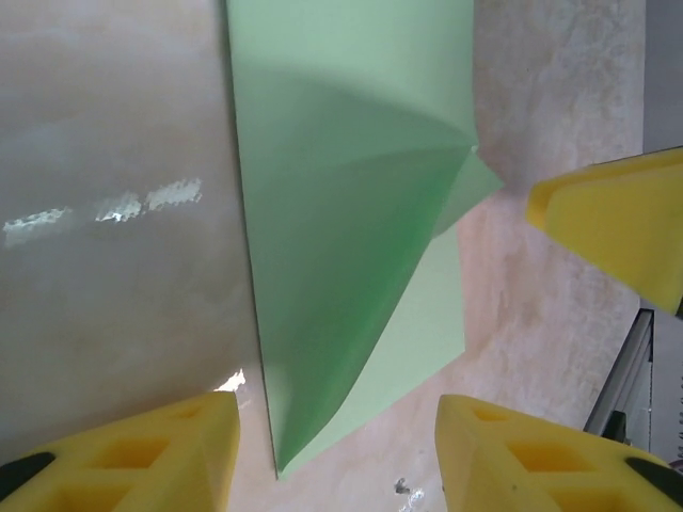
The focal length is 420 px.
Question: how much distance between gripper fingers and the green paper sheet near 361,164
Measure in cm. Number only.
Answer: 7.1

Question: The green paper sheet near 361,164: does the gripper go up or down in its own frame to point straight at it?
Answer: up

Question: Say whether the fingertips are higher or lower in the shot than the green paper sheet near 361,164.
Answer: lower

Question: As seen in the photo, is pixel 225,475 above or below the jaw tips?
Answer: below

